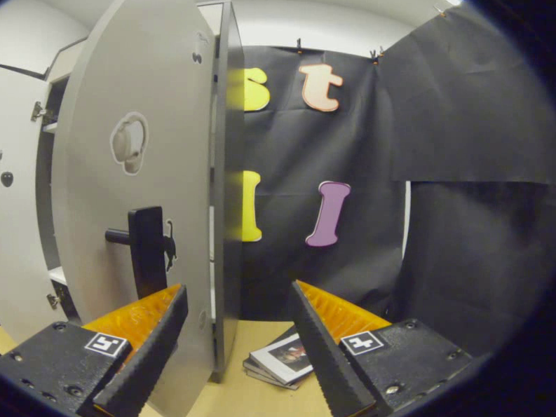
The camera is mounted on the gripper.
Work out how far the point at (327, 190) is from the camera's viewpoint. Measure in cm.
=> 87 cm.
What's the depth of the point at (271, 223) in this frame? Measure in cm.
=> 86 cm.
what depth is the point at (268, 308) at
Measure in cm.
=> 91 cm.
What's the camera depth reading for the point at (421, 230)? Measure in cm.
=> 73 cm.
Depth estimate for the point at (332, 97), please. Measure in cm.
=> 82 cm.
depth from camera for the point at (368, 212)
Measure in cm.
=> 90 cm.
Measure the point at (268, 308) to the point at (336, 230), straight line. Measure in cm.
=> 48 cm.
